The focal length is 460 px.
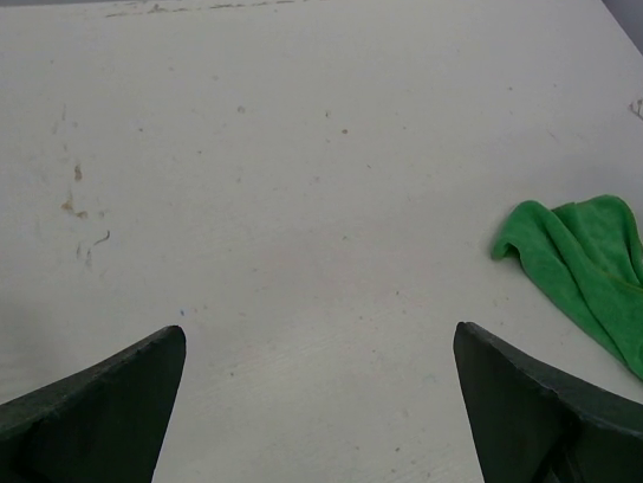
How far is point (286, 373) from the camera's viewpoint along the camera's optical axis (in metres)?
0.37

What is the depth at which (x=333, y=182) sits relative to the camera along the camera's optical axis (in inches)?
18.01

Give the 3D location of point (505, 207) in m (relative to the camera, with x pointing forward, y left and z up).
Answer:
(0.491, -0.200, 0.037)

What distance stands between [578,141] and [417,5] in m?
0.27

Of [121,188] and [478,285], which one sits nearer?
[121,188]

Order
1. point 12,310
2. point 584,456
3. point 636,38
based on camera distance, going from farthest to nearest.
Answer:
point 636,38 > point 12,310 > point 584,456

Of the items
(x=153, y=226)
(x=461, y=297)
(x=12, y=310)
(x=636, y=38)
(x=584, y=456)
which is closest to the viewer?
(x=584, y=456)

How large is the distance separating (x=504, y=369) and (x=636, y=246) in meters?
0.50

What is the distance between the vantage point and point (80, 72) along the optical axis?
450mm

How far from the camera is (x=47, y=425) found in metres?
0.08

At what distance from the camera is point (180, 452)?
329 mm

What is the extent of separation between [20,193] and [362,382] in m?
0.32

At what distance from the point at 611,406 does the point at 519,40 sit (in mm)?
665

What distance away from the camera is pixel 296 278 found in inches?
15.97

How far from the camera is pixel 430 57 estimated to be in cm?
57.0

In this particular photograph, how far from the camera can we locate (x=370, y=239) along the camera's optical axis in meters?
0.44

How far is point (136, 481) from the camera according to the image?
112mm

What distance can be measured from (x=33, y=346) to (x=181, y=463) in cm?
13.7

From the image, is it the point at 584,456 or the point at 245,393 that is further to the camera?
the point at 245,393

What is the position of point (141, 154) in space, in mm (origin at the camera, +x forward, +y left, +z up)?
(426, 162, 78)

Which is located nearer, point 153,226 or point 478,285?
point 153,226

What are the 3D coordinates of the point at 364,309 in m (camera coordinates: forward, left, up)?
(0.407, -0.039, -0.060)

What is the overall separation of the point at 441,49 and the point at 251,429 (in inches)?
19.52
